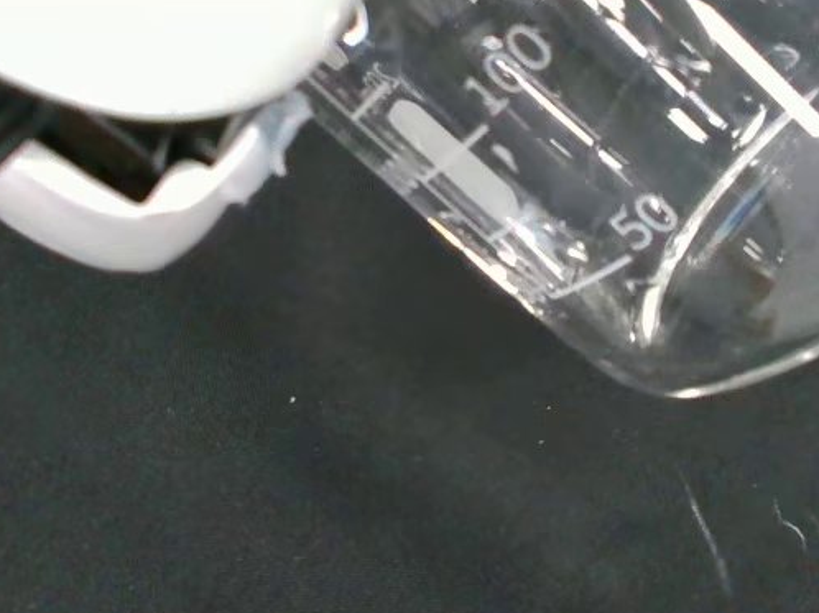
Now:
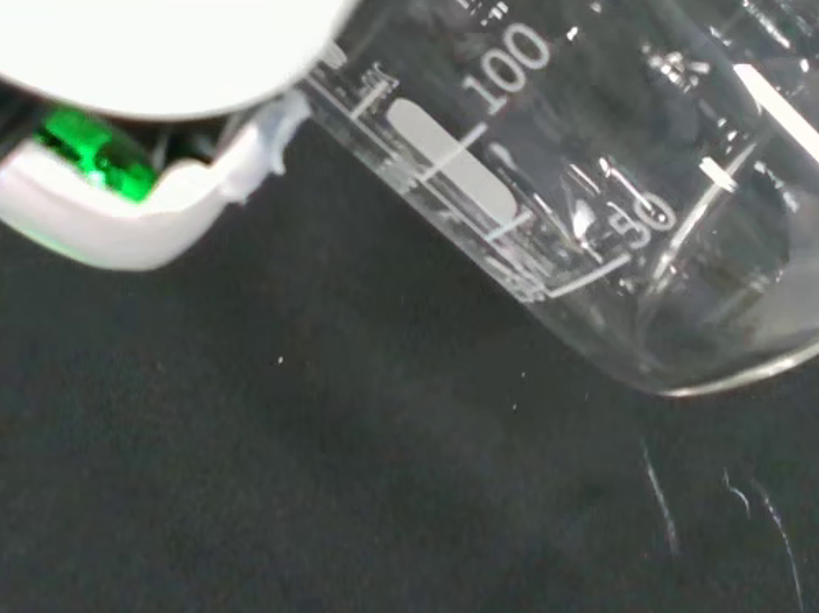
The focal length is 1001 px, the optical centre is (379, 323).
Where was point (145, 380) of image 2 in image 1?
[155, 425]
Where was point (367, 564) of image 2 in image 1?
out of view
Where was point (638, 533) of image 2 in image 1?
[685, 573]
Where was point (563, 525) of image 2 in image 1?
[601, 566]
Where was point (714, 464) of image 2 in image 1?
[763, 496]
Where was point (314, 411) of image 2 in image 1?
[330, 452]
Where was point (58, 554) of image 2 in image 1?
[69, 609]
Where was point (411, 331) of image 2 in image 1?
[428, 365]
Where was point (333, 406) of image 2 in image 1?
[349, 446]
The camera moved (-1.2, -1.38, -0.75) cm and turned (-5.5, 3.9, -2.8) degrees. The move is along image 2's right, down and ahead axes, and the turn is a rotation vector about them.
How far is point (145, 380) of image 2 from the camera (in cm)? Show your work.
Match in image 1: (155, 425)
Lens distortion: small
Without the rotation = (155, 425) rotated by (5.5, -3.9, 2.8) degrees = (81, 317)
Disparity in x = 81 - 145 = -64 px
Pixels from centre = 81 - 379 = -298 px
Depth = (focal length · move right - pixels from centre · move ahead) / disparity = (1001 · (-1.2) - (-298) · (-0.75)) / (-64) = (-1201.2 - 223.5) / (-64) = -1424.7 / (-64) = 22.3 cm
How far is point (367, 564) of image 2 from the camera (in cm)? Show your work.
Match in image 1: out of view, so can't triangulate
Depth by eye ≈ 23.2 cm
